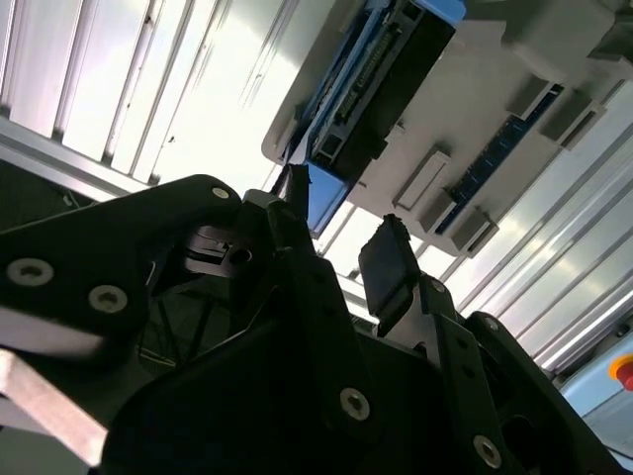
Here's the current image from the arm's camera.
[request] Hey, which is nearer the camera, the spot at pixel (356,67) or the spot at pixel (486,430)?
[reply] the spot at pixel (486,430)
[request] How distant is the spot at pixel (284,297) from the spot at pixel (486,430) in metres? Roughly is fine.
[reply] 0.05 meters
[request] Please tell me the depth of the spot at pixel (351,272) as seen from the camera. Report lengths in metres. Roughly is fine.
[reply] 0.38 meters
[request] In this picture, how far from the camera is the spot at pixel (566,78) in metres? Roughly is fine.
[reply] 0.16 meters
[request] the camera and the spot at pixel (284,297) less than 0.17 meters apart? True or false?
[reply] true
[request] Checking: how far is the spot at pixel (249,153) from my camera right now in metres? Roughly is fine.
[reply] 0.32 meters
